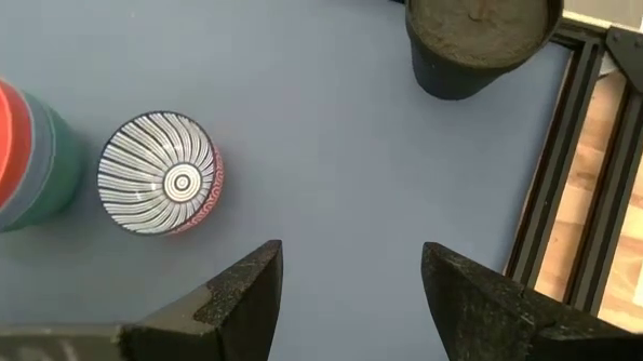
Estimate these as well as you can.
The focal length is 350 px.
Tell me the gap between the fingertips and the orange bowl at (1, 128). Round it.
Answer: around 35cm
